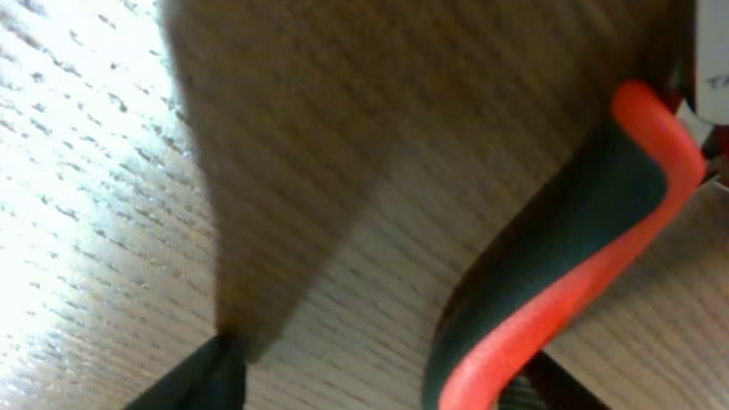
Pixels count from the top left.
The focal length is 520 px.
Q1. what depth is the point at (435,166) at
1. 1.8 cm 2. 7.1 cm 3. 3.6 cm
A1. 2. 7.1 cm

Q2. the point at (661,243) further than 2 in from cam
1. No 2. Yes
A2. 2. Yes

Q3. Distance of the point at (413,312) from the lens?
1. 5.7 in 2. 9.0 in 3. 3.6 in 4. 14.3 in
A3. 3. 3.6 in

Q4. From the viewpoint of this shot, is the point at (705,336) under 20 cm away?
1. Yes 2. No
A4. 1. Yes

